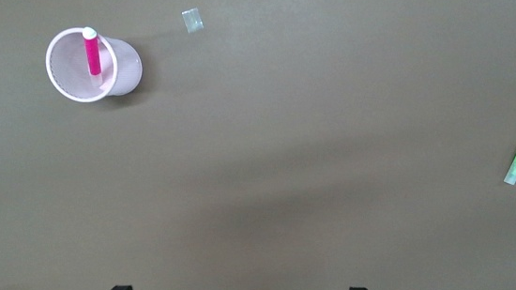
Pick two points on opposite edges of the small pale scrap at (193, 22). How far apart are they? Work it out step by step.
Actual size ≈ 3.2 cm
Opposite edges: (189, 9), (196, 30)
Size in the image = √((196 - 189)² + (30 - 9)²) = 22 px
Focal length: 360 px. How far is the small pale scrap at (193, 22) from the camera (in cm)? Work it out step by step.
Depth = focal length × actual size / size in the image = 360 × 3.2 / 22 = 52.4 cm
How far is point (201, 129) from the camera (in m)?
0.563
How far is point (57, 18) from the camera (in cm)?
53.1
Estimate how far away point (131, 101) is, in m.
0.556
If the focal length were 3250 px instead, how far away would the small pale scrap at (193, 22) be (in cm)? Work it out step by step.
Depth = focal length × actual size / size in the image = 3250 × 3.2 / 22 = 472.7 cm
